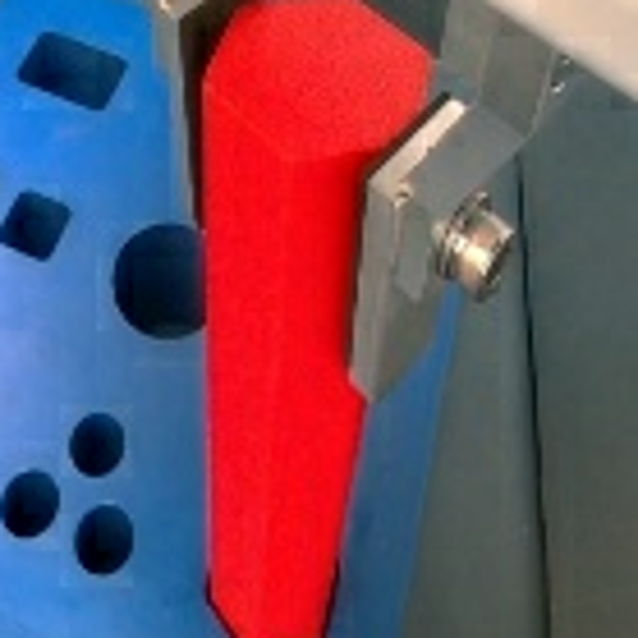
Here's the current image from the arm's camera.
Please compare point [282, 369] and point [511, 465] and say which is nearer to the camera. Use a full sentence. In this photo, of point [282, 369] and point [511, 465], the one closer to the camera is point [282, 369].
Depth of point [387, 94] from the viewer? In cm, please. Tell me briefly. Along the camera's viewing axis, point [387, 94] is 12.3 cm out.
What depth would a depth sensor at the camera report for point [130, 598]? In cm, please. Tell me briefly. From the lens, point [130, 598] is about 21.3 cm away.
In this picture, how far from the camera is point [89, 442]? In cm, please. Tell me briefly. The camera is separated from point [89, 442] by 24.4 cm.
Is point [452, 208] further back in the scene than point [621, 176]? no
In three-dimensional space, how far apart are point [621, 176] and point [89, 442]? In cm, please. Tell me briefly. The Euclidean distance from point [621, 176] to point [89, 442] measures 25.5 cm.
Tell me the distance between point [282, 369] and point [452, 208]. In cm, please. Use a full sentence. Taking depth into account, point [282, 369] and point [452, 208] are 4.4 cm apart.
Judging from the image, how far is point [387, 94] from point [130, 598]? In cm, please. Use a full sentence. The segment joining point [387, 94] and point [130, 598] has a length of 14.7 cm.
